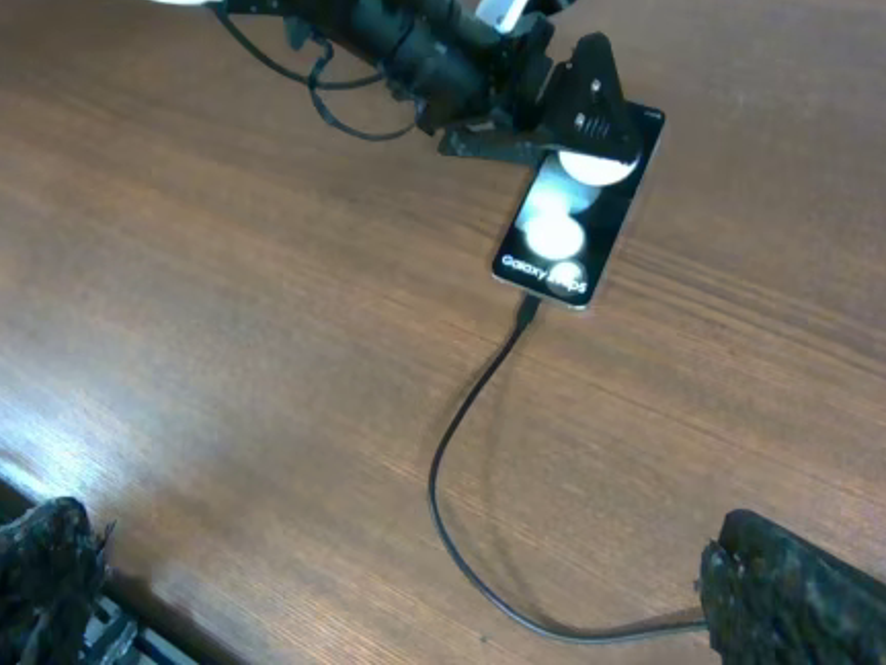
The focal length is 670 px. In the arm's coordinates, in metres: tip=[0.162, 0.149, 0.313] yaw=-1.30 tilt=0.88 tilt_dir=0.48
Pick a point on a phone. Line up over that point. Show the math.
Phone: pixel (558, 245)
Spot straight below the gripper: (544, 584)
Error right in the image: about 0.026 m
Error up in the image: about 0.216 m
Image right, in the arm's axes = (cos(yaw), sin(yaw)) = (cos(-1.30), sin(-1.30)) = (0.267, -0.964)
Image up, in the arm's axes = (-sin(yaw), cos(yaw)) = (0.964, 0.267)
Move = error right * image right + error up * image up = 0.026 * (0.267, -0.964) + 0.216 * (0.964, 0.267) = (0.215, 0.033) m
Goal = tip + move = (0.162, 0.149) + (0.215, 0.033) = (0.377, 0.182) m
Length of the move = sqrt(0.215^2 + 0.033^2) = 0.218 m
Lined up to begin with (within 0.02 m)? 0.218 >= 0.02, so no
